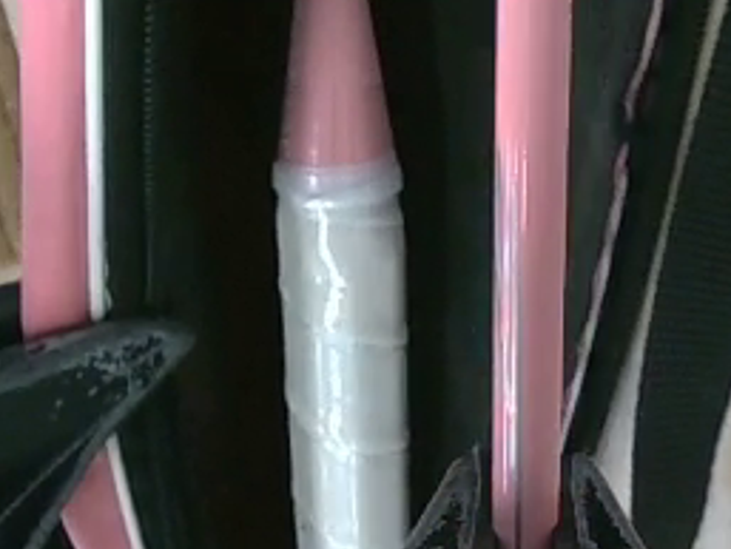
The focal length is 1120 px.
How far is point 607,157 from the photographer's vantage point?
7.79 inches

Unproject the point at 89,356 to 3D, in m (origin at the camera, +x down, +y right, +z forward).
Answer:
(0.014, -0.046, 0.202)

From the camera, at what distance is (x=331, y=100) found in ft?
0.71

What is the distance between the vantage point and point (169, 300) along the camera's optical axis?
0.678 ft

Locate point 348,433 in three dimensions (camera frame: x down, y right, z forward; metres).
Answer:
(0.034, -0.003, 0.239)

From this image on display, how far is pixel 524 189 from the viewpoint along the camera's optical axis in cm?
10.5

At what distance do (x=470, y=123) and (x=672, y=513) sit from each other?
0.09 m

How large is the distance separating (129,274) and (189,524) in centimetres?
6.2

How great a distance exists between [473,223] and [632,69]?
53mm

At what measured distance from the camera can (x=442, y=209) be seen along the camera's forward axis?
0.762 feet

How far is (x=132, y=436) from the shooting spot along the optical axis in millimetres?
220

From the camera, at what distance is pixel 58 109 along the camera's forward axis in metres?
0.18

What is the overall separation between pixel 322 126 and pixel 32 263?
0.189 feet

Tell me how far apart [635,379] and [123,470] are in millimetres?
101

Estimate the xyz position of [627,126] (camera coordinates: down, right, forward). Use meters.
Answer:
(-0.026, 0.046, 0.195)

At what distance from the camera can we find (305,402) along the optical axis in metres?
0.24

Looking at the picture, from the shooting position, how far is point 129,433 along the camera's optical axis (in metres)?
0.22

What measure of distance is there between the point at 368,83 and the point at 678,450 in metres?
0.09
